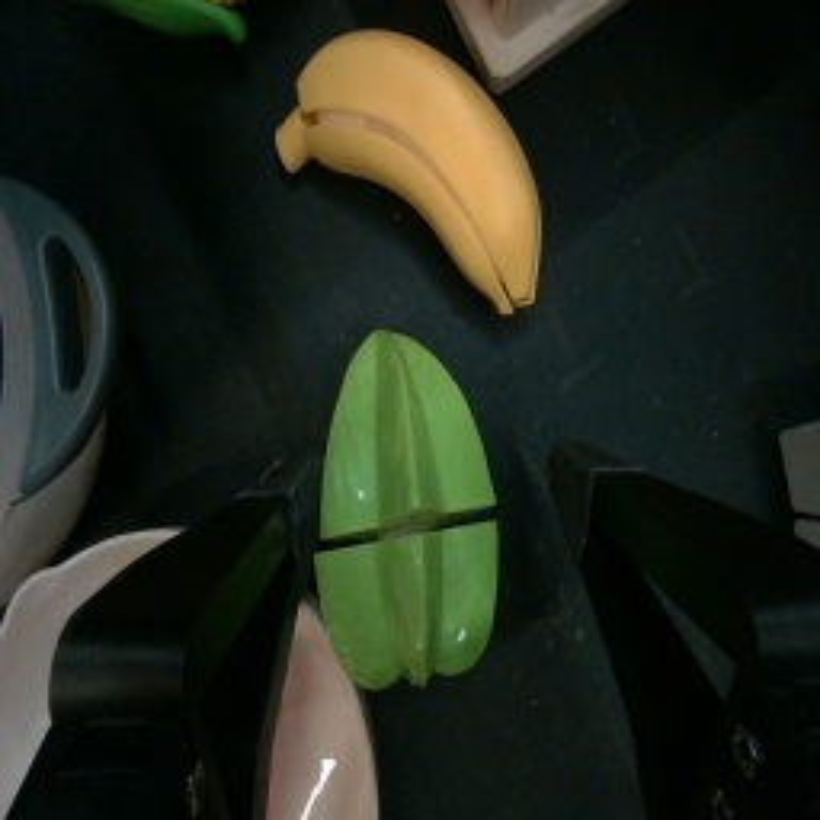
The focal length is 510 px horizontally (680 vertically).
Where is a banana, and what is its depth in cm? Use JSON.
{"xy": [389, 110], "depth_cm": 15.1}
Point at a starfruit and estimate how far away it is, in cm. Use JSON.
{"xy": [408, 555], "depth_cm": 12.7}
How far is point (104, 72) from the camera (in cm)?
18.0
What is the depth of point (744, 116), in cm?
17.9
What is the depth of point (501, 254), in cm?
15.3
